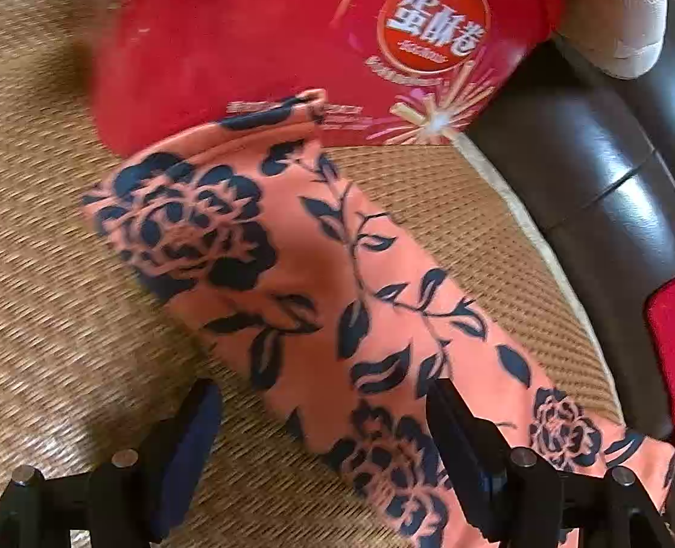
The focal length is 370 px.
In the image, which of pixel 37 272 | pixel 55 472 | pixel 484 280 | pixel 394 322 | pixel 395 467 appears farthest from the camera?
pixel 484 280

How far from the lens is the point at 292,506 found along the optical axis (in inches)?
4.43

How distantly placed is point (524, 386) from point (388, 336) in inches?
3.74

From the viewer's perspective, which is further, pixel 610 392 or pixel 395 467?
pixel 610 392

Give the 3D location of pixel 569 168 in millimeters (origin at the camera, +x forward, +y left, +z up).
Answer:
(311, -234, 108)

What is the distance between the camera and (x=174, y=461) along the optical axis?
6.7cm

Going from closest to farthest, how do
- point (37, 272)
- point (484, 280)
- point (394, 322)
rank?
point (37, 272)
point (394, 322)
point (484, 280)

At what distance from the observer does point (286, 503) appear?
0.11 metres

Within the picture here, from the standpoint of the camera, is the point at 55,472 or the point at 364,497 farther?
the point at 364,497

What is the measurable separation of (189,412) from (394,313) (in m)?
0.10

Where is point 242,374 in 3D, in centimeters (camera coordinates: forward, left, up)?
(12.8, 3.4, -3.7)

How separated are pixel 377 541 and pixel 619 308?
349mm

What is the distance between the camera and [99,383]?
4.00 inches

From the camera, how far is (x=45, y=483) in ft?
0.18

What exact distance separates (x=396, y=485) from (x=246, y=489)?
0.197 ft

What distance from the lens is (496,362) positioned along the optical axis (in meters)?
0.18

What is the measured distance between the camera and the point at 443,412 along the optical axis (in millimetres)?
96

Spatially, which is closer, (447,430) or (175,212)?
(447,430)

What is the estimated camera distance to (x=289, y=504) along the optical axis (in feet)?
0.37

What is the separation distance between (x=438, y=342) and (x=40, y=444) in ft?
0.56

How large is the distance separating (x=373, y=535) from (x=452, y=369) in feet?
0.27

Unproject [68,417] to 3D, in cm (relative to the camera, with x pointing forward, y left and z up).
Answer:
(9.2, 8.9, -4.7)

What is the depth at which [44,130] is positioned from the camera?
131 millimetres
